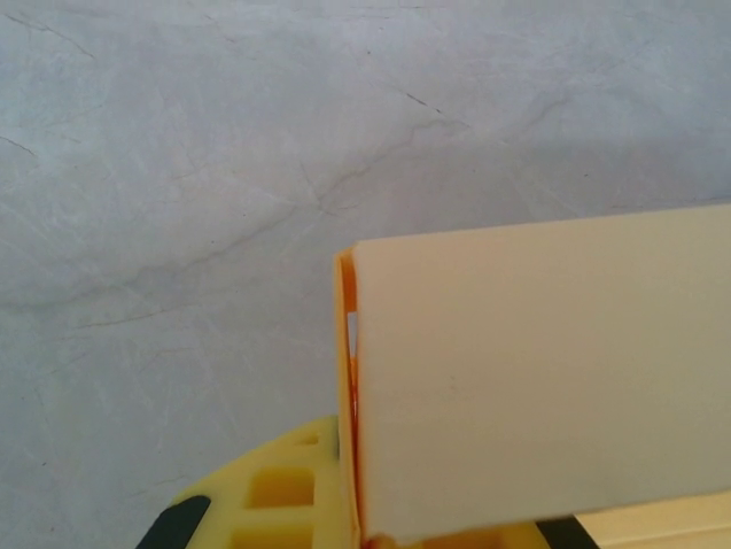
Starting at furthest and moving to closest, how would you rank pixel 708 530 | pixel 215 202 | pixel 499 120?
1. pixel 499 120
2. pixel 215 202
3. pixel 708 530

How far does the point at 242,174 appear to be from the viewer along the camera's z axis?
18.2cm

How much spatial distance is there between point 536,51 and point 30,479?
0.864 feet

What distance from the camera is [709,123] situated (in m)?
0.20

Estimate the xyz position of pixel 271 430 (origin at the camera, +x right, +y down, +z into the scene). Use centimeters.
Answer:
(-3.1, 5.1, 14.7)

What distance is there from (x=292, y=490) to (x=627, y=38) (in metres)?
0.25

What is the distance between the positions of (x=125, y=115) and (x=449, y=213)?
0.469 ft

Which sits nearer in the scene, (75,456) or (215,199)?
(75,456)

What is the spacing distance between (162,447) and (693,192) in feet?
0.74

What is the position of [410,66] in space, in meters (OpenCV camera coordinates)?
(0.021, -0.096, 0.207)

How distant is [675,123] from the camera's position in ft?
0.66

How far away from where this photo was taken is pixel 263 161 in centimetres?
18.4

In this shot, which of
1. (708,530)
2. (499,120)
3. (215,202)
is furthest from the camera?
(499,120)

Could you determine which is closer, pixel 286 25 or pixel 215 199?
pixel 215 199

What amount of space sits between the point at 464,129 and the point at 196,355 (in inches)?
5.57

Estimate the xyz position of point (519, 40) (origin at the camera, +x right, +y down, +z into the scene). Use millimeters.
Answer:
(74, -112, 215)

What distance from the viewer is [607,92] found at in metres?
0.21

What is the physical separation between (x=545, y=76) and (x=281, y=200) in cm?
13.5

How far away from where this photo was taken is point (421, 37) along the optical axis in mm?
214

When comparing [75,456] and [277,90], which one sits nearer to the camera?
[75,456]

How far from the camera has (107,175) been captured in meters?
0.18

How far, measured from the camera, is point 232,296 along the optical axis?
16.3 cm

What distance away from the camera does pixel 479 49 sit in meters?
0.21
